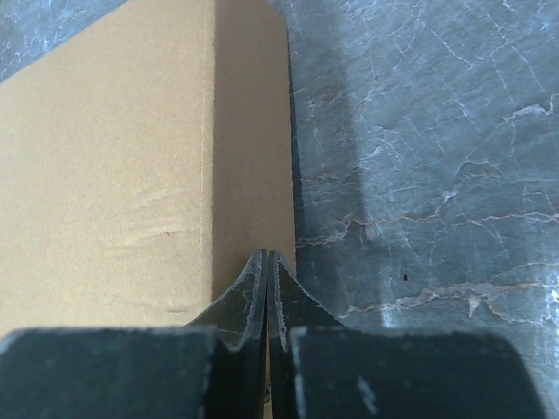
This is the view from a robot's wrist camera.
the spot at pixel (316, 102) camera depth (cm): 19.5
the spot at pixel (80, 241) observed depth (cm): 18.0
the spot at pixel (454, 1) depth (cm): 16.0
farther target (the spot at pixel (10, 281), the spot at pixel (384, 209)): spot at pixel (10, 281)
